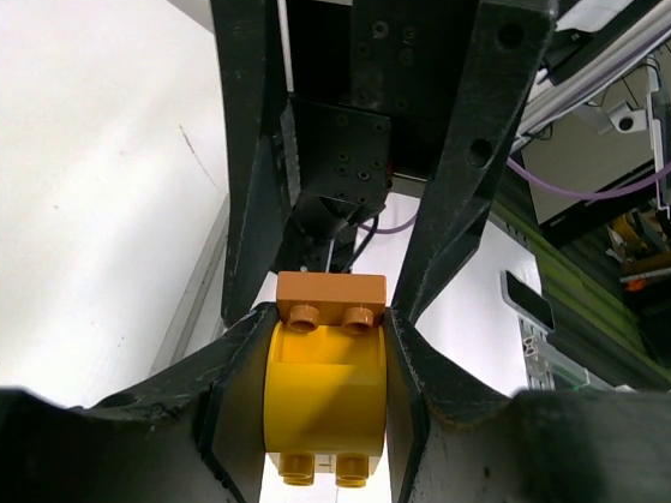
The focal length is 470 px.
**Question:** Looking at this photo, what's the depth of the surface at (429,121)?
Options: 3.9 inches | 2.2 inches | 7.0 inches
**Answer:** 7.0 inches

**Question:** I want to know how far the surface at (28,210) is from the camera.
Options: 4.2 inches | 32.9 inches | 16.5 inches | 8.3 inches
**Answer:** 16.5 inches

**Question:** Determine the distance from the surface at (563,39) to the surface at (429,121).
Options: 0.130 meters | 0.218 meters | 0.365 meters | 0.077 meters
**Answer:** 0.365 meters

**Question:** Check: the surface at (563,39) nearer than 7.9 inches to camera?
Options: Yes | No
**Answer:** No

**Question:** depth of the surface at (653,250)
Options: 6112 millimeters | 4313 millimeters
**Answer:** 4313 millimeters

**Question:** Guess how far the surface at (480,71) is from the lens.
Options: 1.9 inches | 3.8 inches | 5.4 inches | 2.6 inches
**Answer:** 5.4 inches

